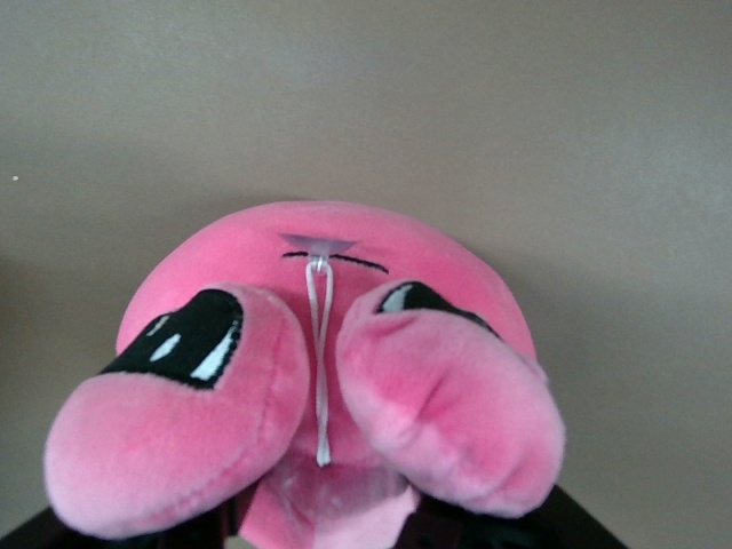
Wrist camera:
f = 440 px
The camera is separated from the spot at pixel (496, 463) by 8.7 centimetres.
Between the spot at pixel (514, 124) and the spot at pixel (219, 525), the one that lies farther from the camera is the spot at pixel (514, 124).
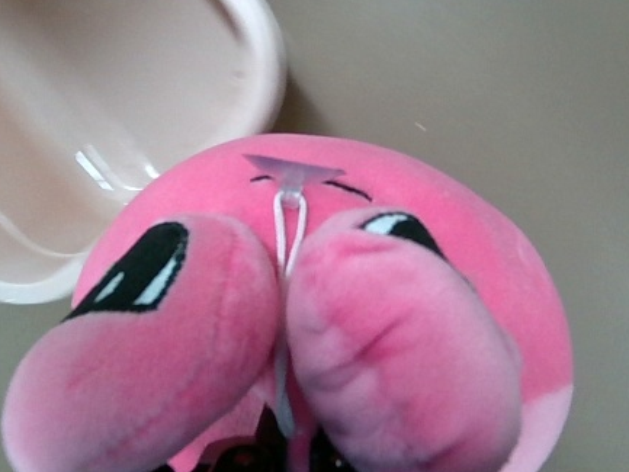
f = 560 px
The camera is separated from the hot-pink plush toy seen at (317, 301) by 10.9 centimetres.
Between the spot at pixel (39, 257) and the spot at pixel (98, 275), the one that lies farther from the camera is the spot at pixel (39, 257).
